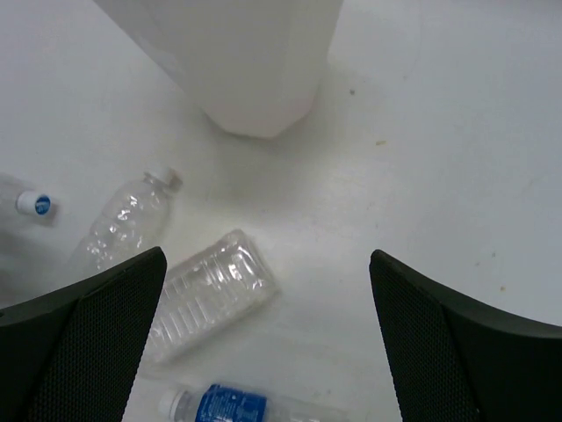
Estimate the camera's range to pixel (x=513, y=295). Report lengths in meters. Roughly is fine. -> 0.40
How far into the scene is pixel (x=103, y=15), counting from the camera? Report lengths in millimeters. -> 494
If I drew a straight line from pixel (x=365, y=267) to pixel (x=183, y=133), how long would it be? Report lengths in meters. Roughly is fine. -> 0.29
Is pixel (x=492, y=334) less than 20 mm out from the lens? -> no
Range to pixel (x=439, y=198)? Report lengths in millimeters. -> 424
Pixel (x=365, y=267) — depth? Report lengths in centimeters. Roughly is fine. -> 42
